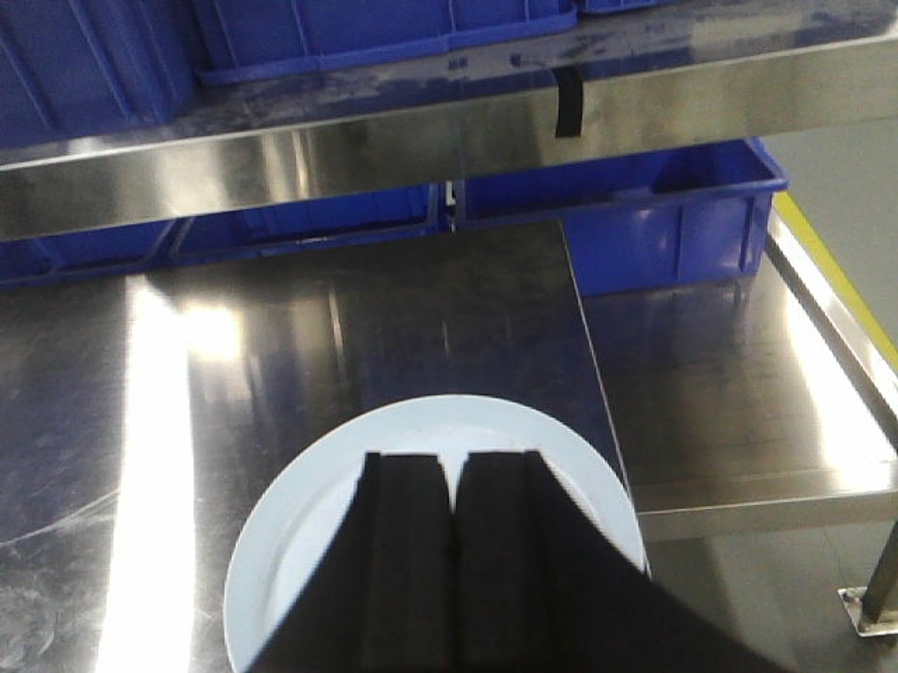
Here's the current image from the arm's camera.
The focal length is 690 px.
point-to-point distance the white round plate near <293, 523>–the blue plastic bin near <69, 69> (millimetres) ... 420
